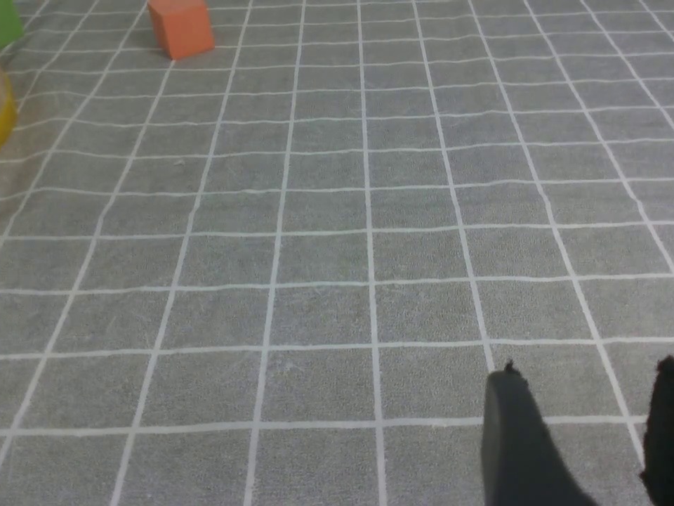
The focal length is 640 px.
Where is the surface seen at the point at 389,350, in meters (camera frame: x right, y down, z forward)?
(0.023, 0.043, 0.279)

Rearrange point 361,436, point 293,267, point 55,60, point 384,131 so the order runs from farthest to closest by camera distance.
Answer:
point 55,60 > point 384,131 > point 293,267 > point 361,436

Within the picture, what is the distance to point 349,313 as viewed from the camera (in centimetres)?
29.8

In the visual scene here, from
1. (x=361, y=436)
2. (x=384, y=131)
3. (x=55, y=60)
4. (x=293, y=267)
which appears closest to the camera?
(x=361, y=436)

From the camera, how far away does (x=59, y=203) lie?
374mm

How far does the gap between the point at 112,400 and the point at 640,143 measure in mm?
325

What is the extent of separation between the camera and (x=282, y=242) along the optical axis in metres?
0.34

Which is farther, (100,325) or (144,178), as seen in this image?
(144,178)

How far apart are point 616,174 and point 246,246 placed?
21.2cm

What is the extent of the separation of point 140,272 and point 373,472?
0.16 m

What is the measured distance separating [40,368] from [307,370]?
0.12 meters

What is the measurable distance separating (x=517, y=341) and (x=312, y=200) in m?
0.14

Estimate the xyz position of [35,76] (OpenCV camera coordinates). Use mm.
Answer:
(-236, -138, 505)

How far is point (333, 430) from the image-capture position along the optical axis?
251 mm

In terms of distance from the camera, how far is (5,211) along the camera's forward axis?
372mm

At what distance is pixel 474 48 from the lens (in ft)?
1.63

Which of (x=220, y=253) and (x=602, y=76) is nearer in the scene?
(x=220, y=253)

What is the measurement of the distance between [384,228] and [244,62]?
230 millimetres

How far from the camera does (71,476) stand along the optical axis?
24.2 cm

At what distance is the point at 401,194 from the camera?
0.36m

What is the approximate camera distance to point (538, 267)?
1.025 feet

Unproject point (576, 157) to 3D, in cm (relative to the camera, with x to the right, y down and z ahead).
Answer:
(14.1, -5.7, 37.8)

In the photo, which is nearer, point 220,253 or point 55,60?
point 220,253
